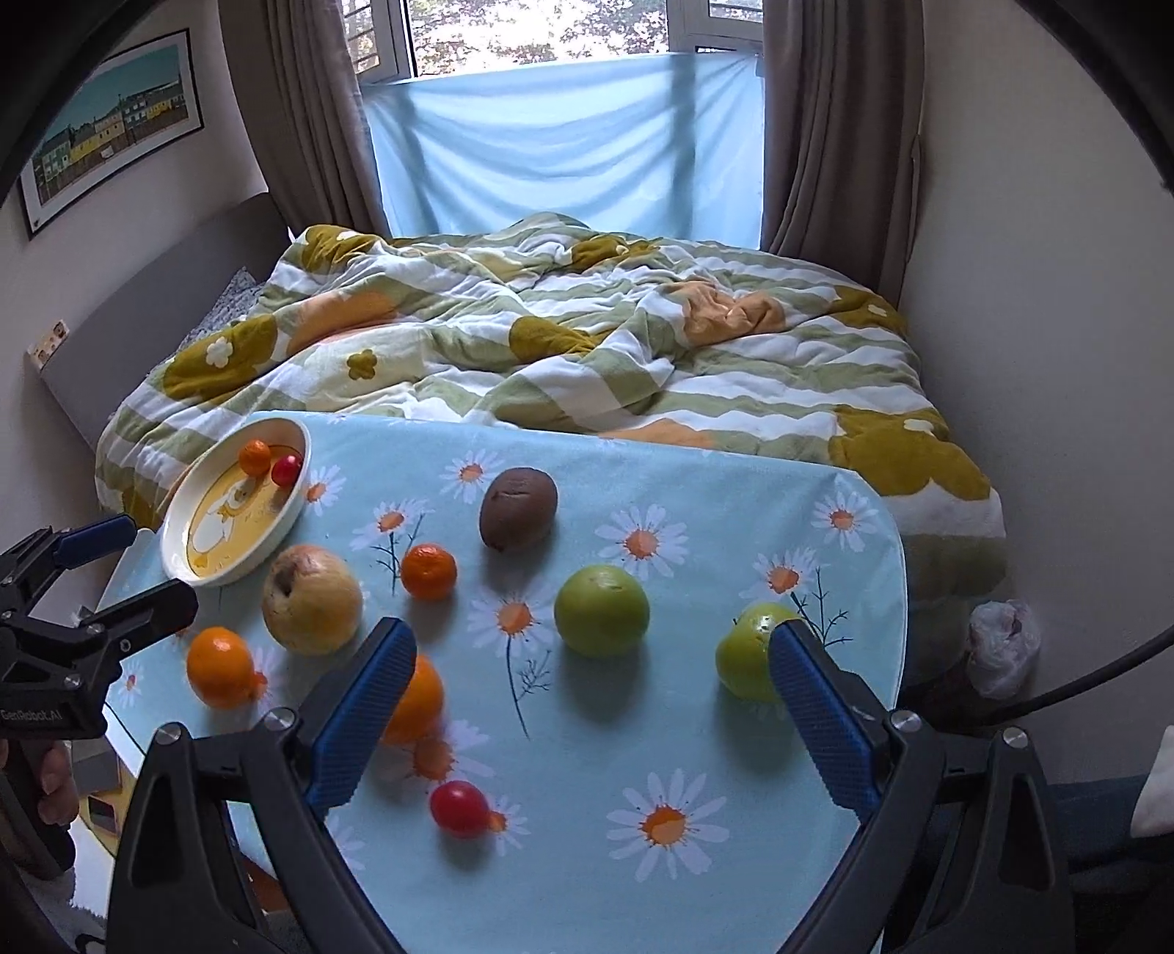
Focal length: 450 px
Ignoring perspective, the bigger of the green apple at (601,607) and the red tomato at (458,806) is the green apple.
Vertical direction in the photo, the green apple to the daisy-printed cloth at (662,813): down.
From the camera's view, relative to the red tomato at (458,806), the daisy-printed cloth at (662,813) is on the right.
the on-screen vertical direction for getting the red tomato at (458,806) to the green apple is up
